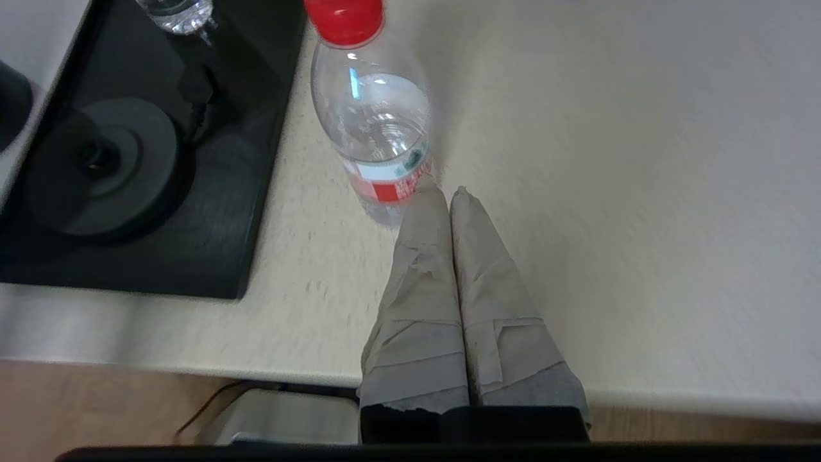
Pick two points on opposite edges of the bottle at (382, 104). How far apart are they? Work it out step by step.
True size ≈ 5.6 cm
Endpoints: (319, 119), (427, 94)
Size in pixels = √((427 − 319)² + (119 − 94)²) = 111 px
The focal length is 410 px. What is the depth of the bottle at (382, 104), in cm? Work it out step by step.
Distance from the camera = focal length × true size / size in pixels = 410 × 5.6 / 111 = 20.7 cm
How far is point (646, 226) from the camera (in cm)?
30.1
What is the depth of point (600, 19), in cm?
36.8
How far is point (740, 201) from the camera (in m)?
0.30
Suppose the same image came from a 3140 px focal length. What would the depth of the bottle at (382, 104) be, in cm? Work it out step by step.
Distance from the camera = focal length × true size / size in pixels = 3140 × 5.6 / 111 = 158.4 cm
